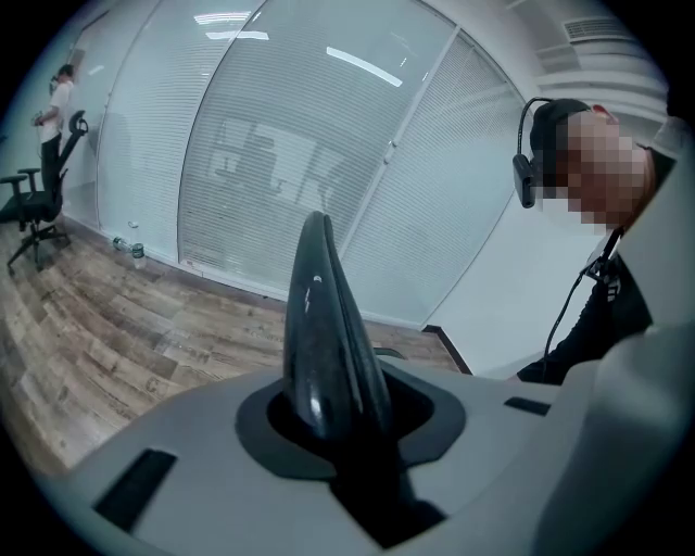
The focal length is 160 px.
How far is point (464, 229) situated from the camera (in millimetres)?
1072

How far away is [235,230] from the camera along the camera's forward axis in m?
0.895

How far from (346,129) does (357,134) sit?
0.203ft

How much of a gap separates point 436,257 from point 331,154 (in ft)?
3.306

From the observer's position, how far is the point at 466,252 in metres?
1.183

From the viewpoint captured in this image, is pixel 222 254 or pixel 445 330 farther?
pixel 445 330

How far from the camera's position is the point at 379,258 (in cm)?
112.4

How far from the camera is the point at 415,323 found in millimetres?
1549

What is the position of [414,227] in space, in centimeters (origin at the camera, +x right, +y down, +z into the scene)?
(44.5, -34.2, 102.7)

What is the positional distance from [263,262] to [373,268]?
0.760 m

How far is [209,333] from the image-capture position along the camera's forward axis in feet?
2.317

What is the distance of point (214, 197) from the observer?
0.762 metres

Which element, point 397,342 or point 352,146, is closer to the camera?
point 352,146

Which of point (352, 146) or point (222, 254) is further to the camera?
point (222, 254)

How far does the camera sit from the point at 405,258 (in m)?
1.148

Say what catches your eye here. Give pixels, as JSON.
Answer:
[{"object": "glossy black blade", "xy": [320, 327]}, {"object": "office chair", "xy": [38, 201]}]

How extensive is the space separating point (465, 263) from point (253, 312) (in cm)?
168.6

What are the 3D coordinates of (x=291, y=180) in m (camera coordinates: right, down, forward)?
(-0.308, -0.539, 0.802)
